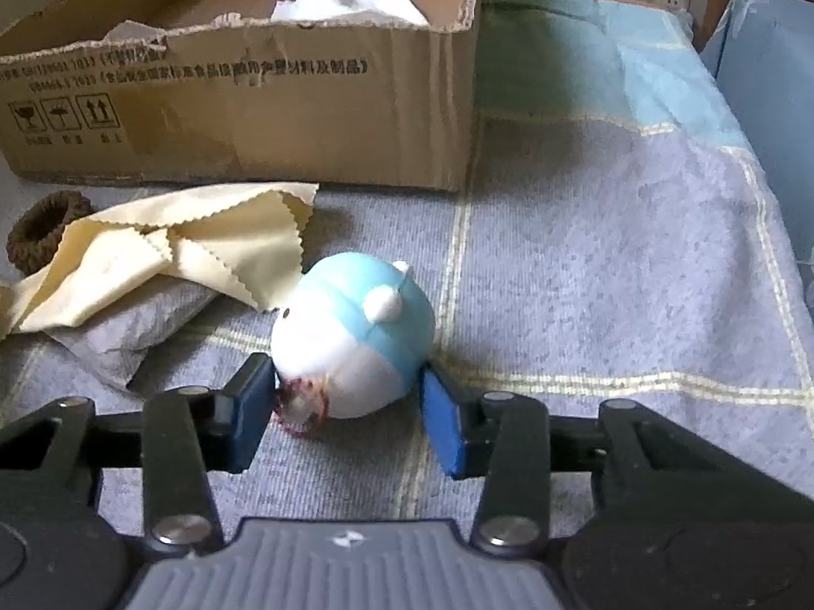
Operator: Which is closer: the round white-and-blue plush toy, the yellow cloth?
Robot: The round white-and-blue plush toy, it seems.
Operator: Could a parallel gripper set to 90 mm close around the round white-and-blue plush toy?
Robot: Yes.
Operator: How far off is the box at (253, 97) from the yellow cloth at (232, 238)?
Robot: About 57 mm.
